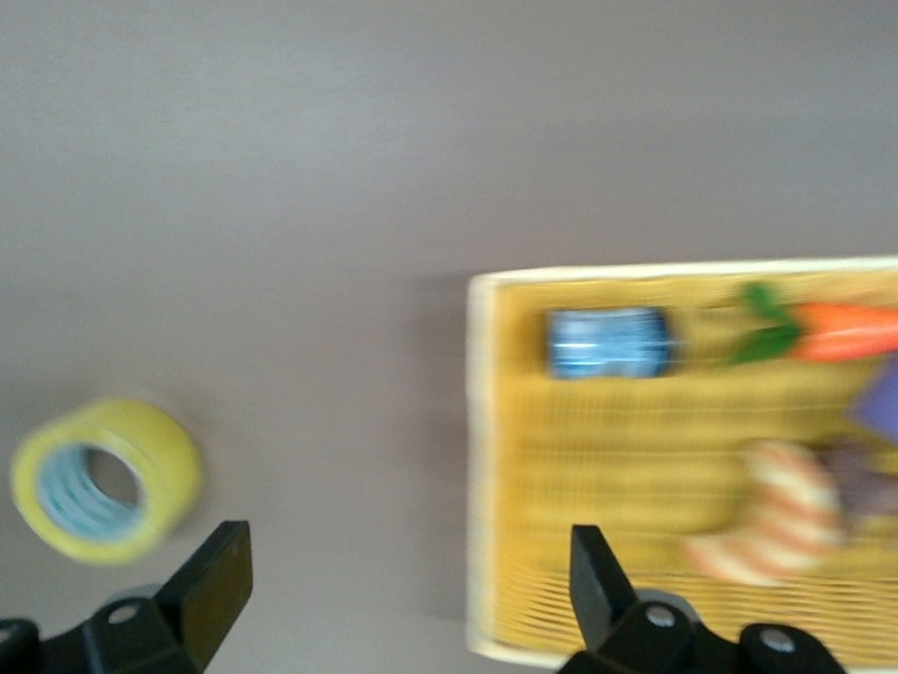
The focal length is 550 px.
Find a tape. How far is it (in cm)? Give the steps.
Location: (91, 527)
Endpoints: (43, 539), (167, 415)
Apparent size = √((167 - 43)² + (539 - 415)²) = 175 px
Actual size ≈ 12.7 cm
Distance from the camera = focal length · actual size / apparent size = 550 · 12.7 / 175 = 39.9 cm
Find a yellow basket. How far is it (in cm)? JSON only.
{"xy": [634, 457], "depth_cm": 41.3}
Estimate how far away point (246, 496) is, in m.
0.44
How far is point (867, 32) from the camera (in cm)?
34.8
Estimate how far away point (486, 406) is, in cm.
34.5
